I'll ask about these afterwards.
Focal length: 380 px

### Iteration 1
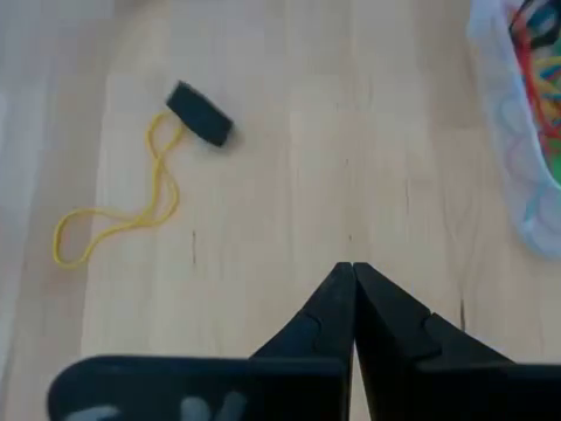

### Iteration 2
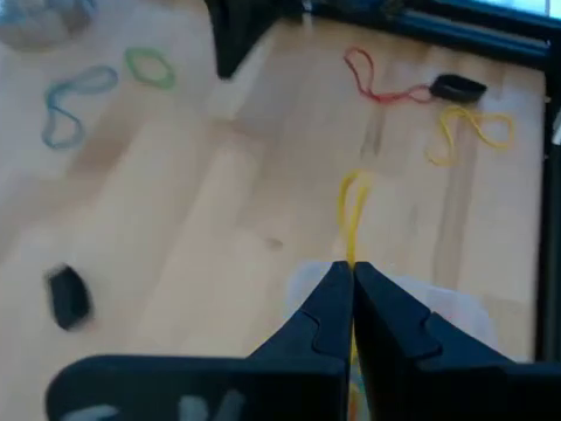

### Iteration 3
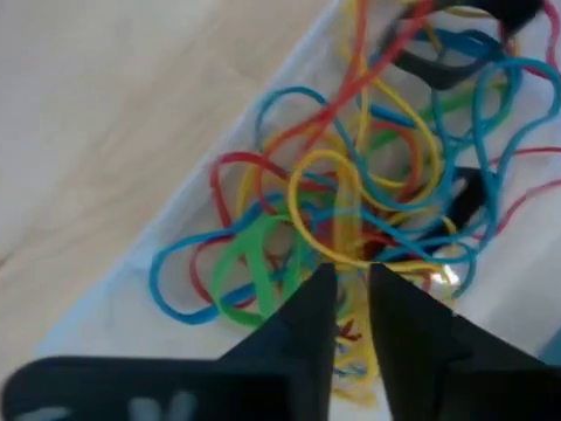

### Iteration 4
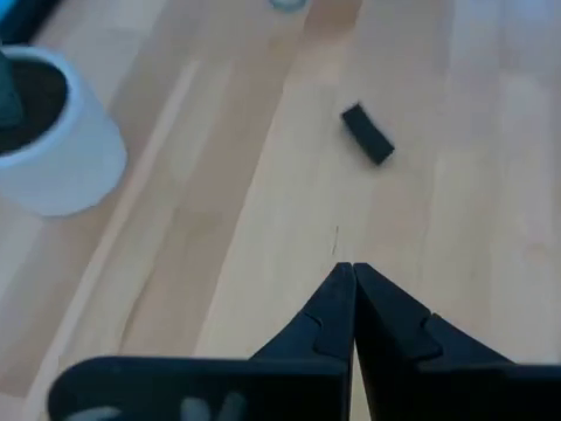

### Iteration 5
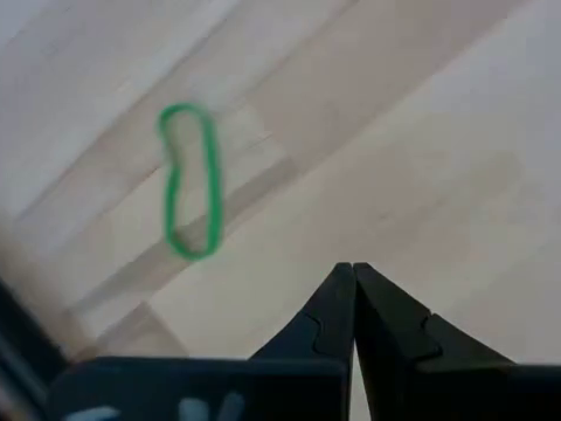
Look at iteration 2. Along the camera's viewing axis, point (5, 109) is 17.1 inches out.
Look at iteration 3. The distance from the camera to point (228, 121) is 5.8 inches.
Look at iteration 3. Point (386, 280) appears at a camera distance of 3.6 inches.
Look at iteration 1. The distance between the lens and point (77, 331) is 9.8 inches.
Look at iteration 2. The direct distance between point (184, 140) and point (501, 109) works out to 14.2 inches.
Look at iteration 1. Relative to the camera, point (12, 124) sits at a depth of 11.9 inches.
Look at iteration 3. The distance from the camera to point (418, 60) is 5.2 inches.
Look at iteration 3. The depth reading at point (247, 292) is 5.8 inches.
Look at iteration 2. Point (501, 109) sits 16.5 inches from the camera.
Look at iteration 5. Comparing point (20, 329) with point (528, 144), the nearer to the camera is point (528, 144).
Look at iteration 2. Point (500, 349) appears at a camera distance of 12.2 inches.
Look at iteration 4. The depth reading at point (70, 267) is 10.9 inches.
